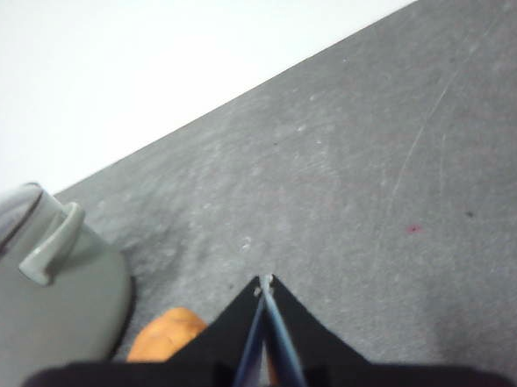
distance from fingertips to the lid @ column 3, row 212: 39.9 centimetres
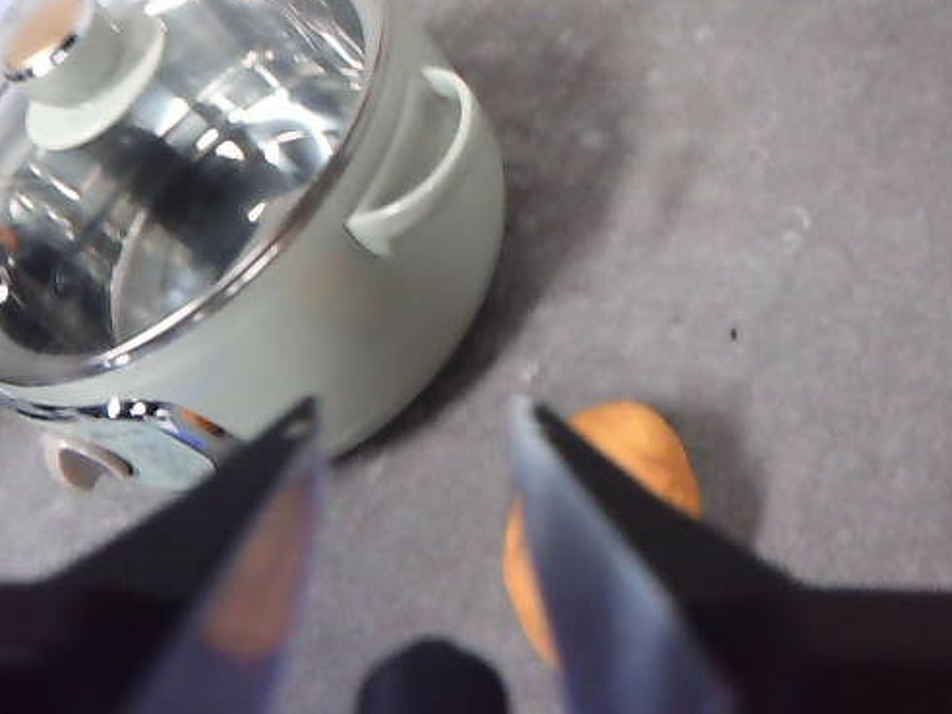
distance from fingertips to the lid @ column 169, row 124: 37.1 centimetres
